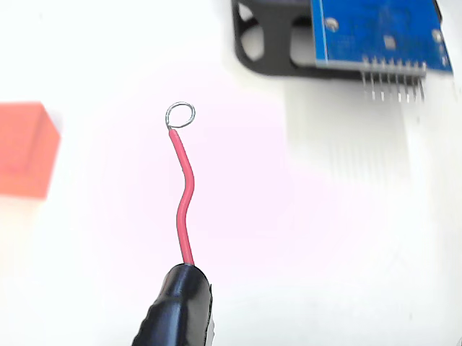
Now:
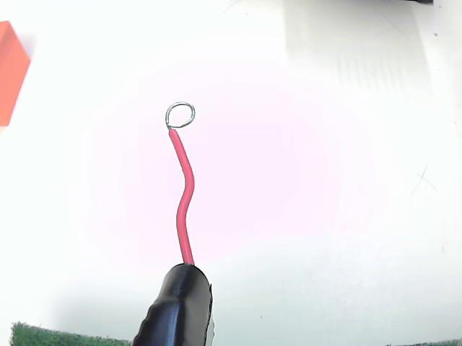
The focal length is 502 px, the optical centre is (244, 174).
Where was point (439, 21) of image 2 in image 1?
[422, 107]
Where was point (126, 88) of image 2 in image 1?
[148, 170]
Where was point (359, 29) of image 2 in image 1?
[350, 118]
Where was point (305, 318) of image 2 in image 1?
out of view
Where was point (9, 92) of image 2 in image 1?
[44, 168]
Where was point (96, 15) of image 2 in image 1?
[118, 97]
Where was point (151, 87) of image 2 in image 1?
[170, 171]
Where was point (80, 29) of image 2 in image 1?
[104, 110]
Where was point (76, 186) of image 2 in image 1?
[108, 255]
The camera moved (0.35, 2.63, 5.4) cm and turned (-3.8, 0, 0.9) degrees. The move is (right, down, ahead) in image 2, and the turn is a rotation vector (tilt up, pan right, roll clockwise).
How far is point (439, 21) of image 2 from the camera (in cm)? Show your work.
Match in image 1: (422, 107)
Lens distortion: too large to triangulate
Depth by eye ≈ 29.7 cm
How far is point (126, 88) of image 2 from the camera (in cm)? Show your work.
Match in image 1: (148, 170)
Lens distortion: too large to triangulate
Depth by eye ≈ 28.0 cm
